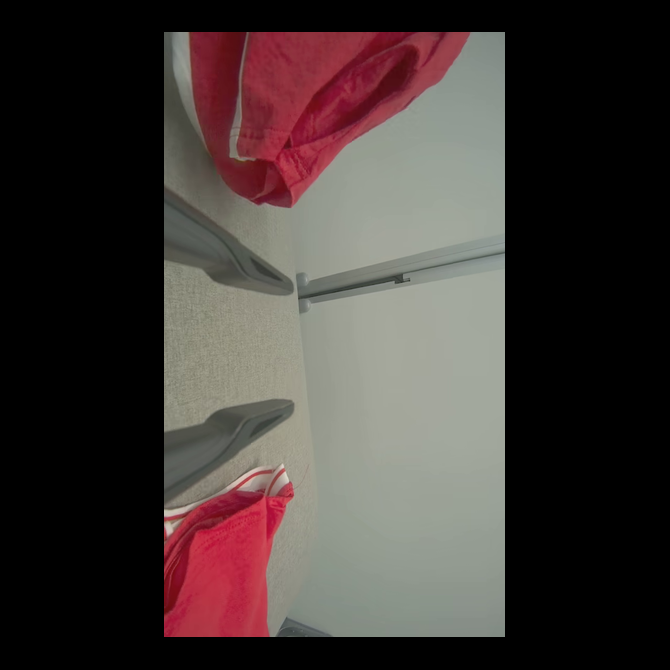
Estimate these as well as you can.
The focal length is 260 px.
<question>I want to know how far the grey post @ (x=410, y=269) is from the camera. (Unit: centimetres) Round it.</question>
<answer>approximately 64 cm</answer>
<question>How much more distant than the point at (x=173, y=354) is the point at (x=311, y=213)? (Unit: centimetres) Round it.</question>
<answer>approximately 56 cm</answer>
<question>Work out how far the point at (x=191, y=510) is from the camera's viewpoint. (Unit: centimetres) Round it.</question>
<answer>approximately 17 cm</answer>
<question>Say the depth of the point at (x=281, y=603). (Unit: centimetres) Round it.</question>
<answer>approximately 28 cm</answer>
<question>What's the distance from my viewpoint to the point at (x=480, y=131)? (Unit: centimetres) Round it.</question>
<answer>approximately 58 cm</answer>
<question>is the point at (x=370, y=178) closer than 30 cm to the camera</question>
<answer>no</answer>
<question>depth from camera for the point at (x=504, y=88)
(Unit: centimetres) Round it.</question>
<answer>approximately 57 cm</answer>
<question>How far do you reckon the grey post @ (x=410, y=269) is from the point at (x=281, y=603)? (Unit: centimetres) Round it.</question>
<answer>approximately 64 cm</answer>
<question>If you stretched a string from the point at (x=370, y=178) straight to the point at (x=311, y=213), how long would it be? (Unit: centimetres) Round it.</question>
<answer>approximately 18 cm</answer>
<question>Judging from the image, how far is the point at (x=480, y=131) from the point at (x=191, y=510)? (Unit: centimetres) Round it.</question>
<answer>approximately 82 cm</answer>
